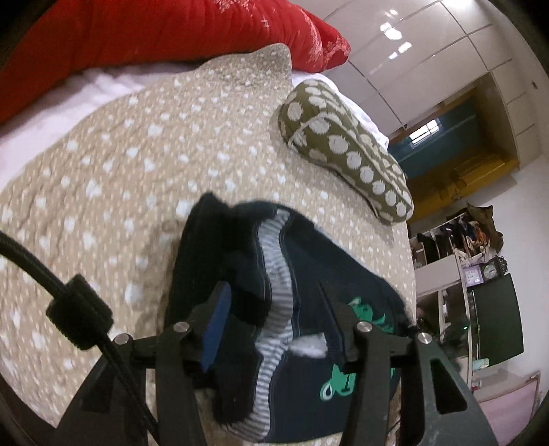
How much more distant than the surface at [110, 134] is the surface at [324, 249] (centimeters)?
The distance from the camera to the surface at [324, 249] exceeds that to the surface at [110, 134] by 12.7 cm.
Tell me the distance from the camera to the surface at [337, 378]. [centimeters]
The distance from the camera to the surface at [337, 378] comes out to 22.2 cm.
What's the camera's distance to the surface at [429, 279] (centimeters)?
The camera sees the surface at [429, 279] at a depth of 137.4 cm.
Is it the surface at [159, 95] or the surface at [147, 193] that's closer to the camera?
Of the surface at [159, 95] and the surface at [147, 193], nearest the camera position is the surface at [147, 193].
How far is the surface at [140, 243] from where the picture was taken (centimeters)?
The z-distance from the camera to the surface at [140, 243] is 15.2 cm.
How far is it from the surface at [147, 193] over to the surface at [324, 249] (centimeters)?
A straight line from the surface at [147, 193] to the surface at [324, 249] would be 22.4 cm long.
